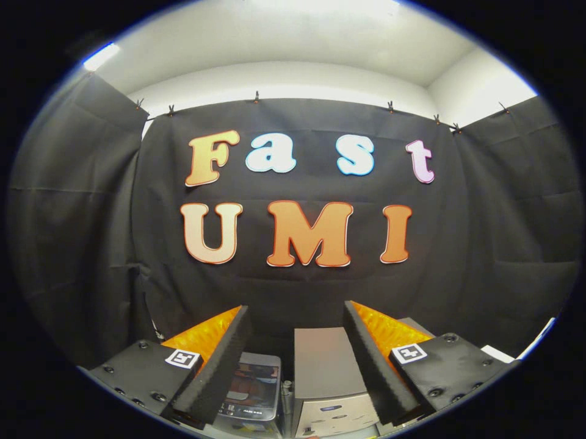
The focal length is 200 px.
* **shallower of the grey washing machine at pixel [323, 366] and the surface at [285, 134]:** The grey washing machine at pixel [323, 366].
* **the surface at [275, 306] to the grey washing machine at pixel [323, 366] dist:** 59.7 cm.
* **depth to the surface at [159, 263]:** 88.5 cm.
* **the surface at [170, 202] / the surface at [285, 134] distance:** 74.0 cm.
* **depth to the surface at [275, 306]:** 88.3 cm.
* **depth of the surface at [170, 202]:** 92.7 cm.
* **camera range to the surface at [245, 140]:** 97.2 cm.
